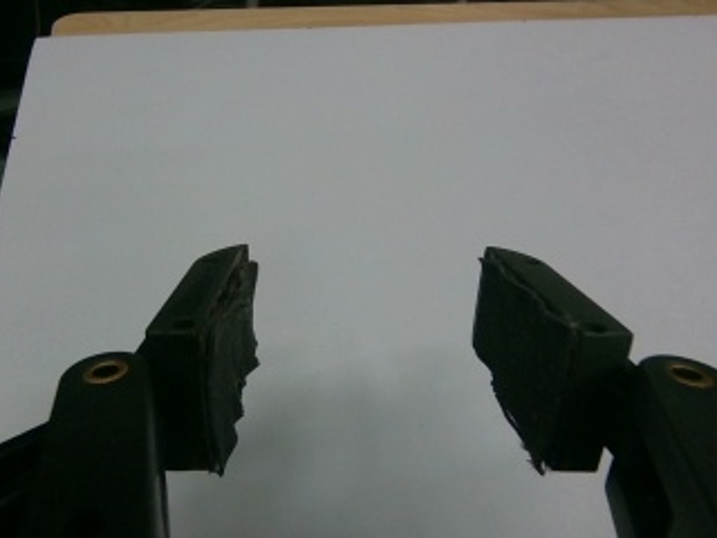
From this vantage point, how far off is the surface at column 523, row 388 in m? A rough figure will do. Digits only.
0.09
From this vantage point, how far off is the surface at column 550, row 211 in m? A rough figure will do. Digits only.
0.27
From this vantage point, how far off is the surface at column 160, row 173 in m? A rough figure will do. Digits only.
0.25
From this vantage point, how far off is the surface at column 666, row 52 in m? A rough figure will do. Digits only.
0.44
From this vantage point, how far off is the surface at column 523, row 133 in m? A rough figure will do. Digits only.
0.32
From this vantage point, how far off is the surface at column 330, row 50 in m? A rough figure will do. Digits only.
0.36
